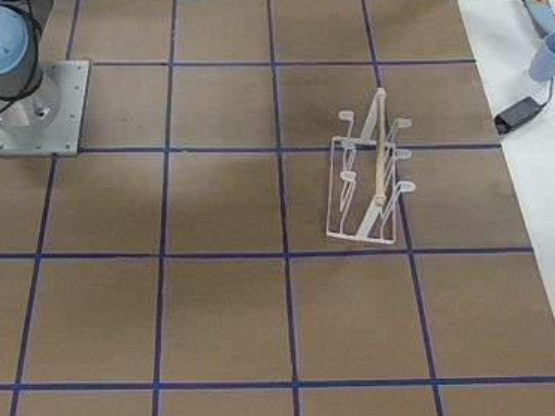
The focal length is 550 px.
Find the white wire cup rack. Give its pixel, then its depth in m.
(361, 167), 1.152 m
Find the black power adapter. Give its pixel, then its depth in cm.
(524, 111), 129.3 cm
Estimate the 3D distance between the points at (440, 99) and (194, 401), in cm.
83.4
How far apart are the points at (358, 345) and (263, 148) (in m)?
0.443
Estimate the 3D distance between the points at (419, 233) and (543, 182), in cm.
36.7
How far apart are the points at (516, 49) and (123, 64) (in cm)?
99.6
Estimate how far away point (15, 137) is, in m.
1.182
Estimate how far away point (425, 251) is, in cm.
105.9
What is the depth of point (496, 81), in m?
1.363
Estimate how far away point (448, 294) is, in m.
1.021
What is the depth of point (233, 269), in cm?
104.9
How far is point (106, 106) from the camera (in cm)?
123.8
